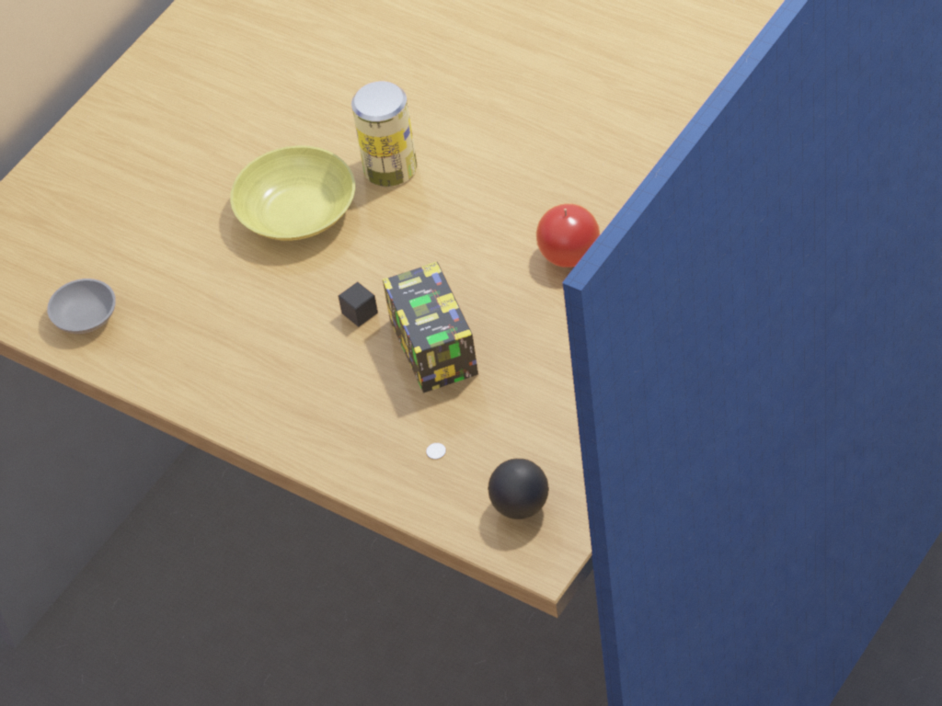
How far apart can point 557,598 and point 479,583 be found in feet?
3.183

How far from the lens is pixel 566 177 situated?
338.8 centimetres

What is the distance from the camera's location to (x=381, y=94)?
131.35 inches

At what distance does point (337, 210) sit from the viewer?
337.4 cm

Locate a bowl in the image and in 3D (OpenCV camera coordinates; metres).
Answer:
(82, 305), at (-0.460, -0.056, 3.325)

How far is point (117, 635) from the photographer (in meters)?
3.961

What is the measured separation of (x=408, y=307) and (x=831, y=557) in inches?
27.33

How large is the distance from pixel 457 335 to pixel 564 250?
18.8cm

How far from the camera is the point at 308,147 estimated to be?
3.411m

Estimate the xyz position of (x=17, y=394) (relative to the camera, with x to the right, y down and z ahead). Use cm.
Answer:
(-60.2, 5.6, 373.0)

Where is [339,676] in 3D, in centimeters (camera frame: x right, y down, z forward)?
(-18.1, 44.7, 388.1)

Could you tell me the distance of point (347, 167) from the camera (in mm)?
3383

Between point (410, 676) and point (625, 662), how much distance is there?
0.911 meters

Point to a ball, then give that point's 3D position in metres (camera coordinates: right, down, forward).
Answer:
[518, 488], at (0.051, 0.146, 3.018)

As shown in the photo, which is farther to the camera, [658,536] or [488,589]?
[488,589]

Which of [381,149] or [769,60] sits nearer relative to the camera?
[769,60]

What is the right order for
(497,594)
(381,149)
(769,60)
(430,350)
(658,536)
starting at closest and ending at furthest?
(769,60)
(658,536)
(430,350)
(381,149)
(497,594)

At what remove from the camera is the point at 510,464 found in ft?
9.953

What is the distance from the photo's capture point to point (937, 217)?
3.371 meters
